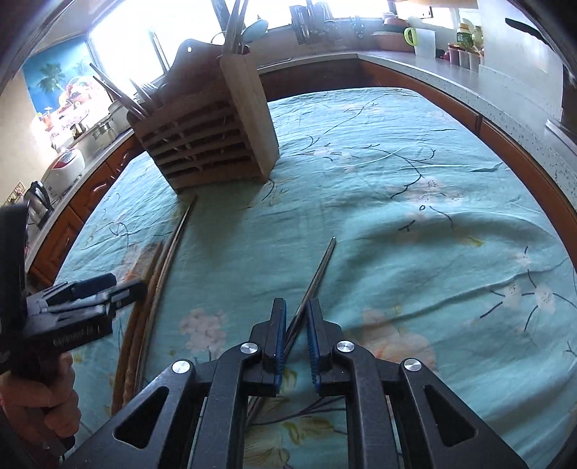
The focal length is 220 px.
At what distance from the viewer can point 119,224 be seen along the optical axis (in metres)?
0.269

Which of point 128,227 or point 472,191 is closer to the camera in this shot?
point 472,191

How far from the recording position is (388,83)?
0.528 m

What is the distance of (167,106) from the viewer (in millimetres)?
152

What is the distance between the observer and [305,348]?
10.9cm

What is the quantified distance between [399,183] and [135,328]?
24.7cm

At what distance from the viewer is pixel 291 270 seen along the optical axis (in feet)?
0.471

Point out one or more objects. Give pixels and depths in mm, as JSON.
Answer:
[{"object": "metal chopstick", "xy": [319, 271], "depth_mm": 136}]

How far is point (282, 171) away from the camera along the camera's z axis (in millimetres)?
216

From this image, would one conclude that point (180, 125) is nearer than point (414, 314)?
No

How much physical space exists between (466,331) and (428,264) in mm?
48

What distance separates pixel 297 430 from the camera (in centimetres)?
8.1

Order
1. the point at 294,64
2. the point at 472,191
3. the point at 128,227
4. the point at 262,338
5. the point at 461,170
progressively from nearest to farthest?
the point at 262,338 → the point at 472,191 → the point at 461,170 → the point at 128,227 → the point at 294,64

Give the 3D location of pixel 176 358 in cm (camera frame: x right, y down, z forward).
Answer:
(-7.9, 7.5, 12.2)

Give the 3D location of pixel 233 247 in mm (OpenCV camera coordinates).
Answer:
(-46, 0, 172)

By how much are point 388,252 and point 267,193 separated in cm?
12.0

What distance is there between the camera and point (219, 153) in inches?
7.64

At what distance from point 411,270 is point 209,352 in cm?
13.4
